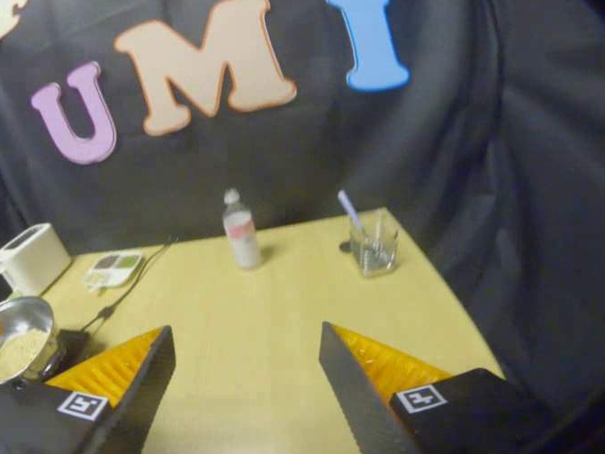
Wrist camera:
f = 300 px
1. Who is nearer to the camera, the point at x=218, y=72 or the point at x=79, y=222?
the point at x=218, y=72
2. need distance the point at x=403, y=18 to the point at x=51, y=117
1024 mm
3. distance camera the point at x=102, y=363
81 mm
4. how far is it the point at x=168, y=256 to the point at x=79, y=222
373 mm
5. The point at x=102, y=363 and the point at x=227, y=162: distance?
677 mm
6. Tell me if the point at x=51, y=117 is nearer to the camera than 990 mm. (yes/no)
yes
7. Along the viewing direction, how far away is the point at x=403, y=18?
518 mm
8. Range to the point at x=227, y=162?
699 mm
